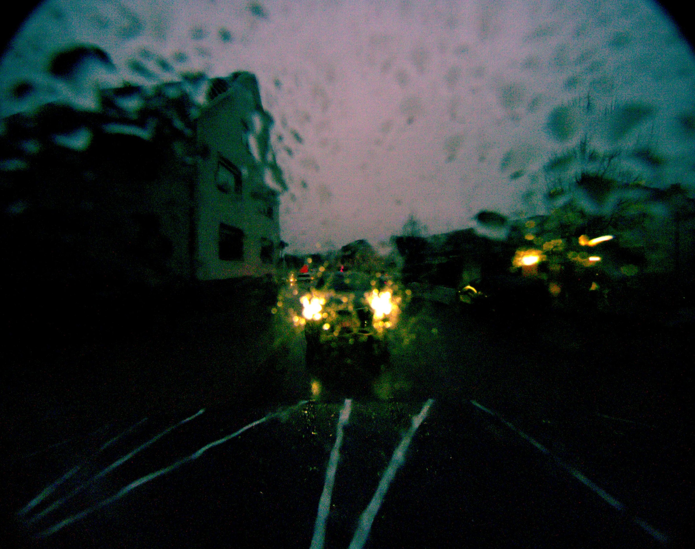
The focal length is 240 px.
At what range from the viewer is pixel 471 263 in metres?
18.5

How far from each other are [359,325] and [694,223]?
30591 millimetres

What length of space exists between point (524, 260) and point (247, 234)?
49.1ft

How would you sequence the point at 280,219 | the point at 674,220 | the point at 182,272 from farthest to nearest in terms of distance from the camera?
the point at 674,220 → the point at 280,219 → the point at 182,272

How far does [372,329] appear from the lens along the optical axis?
482 cm

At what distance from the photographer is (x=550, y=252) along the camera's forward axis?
14.0 metres

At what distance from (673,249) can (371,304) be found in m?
26.7

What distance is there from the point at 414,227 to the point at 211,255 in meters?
16.0

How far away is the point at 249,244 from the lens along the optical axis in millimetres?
12041

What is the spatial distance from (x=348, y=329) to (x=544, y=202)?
24.4 ft

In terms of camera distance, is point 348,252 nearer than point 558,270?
No

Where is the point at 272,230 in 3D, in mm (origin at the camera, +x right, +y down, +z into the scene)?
(-4755, -2907, 15128)

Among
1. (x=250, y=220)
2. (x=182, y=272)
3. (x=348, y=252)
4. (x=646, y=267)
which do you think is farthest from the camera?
(x=348, y=252)

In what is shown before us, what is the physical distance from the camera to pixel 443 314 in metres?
10.3

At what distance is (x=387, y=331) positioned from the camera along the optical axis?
515cm

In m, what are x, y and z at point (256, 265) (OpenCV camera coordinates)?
(-4.84, -0.61, 12.74)

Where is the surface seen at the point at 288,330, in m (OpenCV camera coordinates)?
(-1.86, 1.62, 7.50)

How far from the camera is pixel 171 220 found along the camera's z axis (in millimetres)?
8343

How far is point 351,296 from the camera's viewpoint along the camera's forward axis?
5.94 m

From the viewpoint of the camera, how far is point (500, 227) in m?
39.0

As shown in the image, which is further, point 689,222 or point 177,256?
point 689,222

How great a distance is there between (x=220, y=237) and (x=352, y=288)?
19.7 ft

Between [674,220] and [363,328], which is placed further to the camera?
[674,220]
